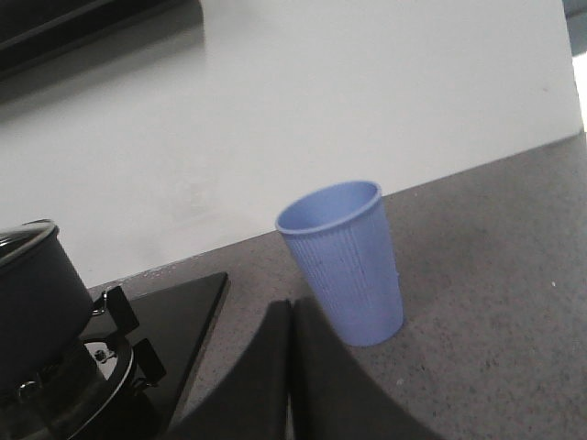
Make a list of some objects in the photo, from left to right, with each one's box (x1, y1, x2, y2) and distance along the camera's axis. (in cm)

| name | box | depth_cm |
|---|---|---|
| black cooking pot | [0, 220, 93, 391] | 34.9 |
| blue plastic cup | [276, 182, 404, 346] | 29.2 |

